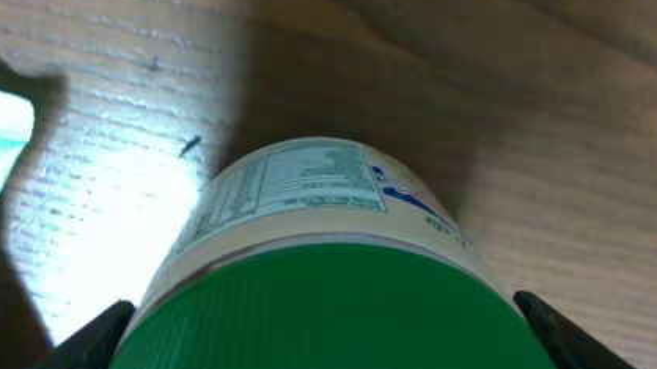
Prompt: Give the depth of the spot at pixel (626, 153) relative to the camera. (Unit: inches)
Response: 5.1 inches

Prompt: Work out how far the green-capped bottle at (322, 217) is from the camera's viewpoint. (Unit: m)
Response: 0.081 meters

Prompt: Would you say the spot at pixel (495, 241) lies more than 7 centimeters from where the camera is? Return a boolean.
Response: true

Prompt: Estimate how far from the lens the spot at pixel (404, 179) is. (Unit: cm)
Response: 11.0 centimeters

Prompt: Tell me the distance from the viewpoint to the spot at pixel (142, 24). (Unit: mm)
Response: 113 millimeters

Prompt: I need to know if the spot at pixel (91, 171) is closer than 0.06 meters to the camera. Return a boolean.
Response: false

